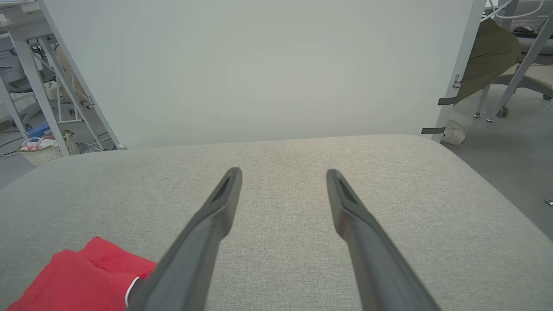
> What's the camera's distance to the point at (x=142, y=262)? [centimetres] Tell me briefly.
The point at (x=142, y=262) is at a depth of 26.5 cm.
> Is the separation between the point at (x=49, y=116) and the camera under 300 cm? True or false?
True.
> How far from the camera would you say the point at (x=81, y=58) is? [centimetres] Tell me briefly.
From the lens, the point at (x=81, y=58) is about 68.2 cm away.
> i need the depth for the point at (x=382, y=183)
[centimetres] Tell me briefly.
Measured from the camera, the point at (x=382, y=183) is 35.5 cm away.
